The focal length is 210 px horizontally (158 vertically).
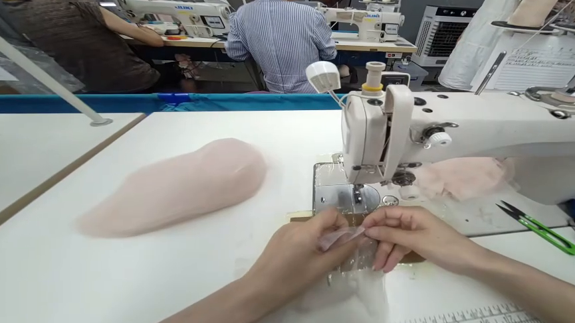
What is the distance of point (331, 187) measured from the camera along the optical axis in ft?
1.131

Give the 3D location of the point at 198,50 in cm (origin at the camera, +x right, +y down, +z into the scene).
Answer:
(-57.7, -98.9, 155.8)

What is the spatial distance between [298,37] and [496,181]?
96.1 centimetres

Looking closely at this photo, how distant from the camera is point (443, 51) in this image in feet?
5.359

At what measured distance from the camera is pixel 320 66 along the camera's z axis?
0.160 metres

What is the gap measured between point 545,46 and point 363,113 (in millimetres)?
512

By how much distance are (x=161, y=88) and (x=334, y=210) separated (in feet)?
5.689

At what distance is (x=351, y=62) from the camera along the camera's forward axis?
1.267 meters

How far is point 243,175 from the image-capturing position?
33.6 cm

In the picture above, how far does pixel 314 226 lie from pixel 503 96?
260mm

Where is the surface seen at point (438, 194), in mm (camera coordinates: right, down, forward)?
(230, 72, 289)

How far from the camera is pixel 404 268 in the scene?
0.797 ft

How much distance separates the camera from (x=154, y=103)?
705 mm

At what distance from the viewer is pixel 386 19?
101.3 centimetres

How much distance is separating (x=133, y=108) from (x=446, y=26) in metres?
2.402

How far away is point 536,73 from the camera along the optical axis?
11.55 inches

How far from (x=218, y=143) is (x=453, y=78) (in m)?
1.450

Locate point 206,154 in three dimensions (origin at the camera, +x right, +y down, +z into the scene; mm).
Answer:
(-106, -16, 347)
